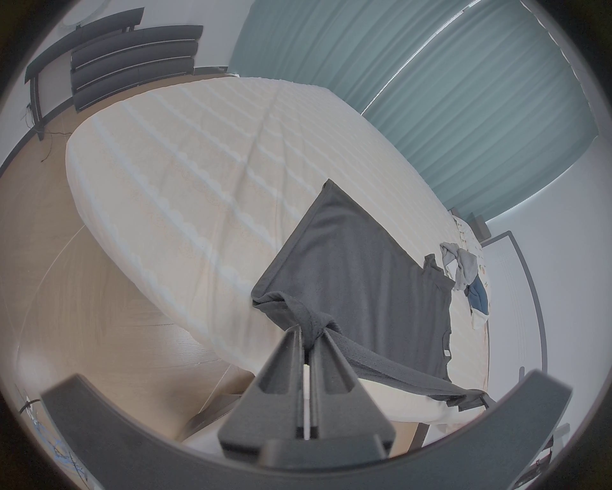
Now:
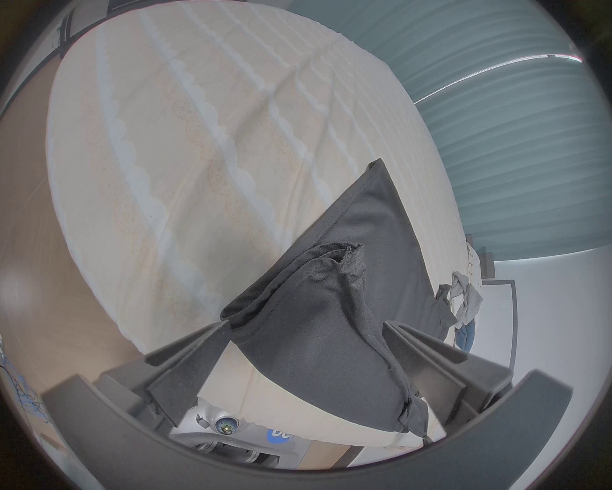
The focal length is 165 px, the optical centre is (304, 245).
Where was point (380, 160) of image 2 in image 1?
[329, 180]
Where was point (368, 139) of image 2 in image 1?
[319, 167]
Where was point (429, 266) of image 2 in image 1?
[405, 243]
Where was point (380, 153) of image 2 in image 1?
[331, 173]
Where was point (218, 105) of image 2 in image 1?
[218, 179]
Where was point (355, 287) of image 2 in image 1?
[330, 264]
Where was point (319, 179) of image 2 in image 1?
[289, 206]
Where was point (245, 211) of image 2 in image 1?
[252, 234]
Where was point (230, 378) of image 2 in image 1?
[264, 335]
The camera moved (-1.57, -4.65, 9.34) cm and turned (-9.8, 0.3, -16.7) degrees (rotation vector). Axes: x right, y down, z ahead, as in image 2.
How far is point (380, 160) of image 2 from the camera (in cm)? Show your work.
Match in image 1: (329, 180)
Lens distortion: too large to triangulate
Estimated depth ≈ 22.8 cm
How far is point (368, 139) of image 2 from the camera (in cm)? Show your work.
Match in image 1: (319, 167)
Lens distortion: too large to triangulate
Estimated depth ≈ 24.7 cm
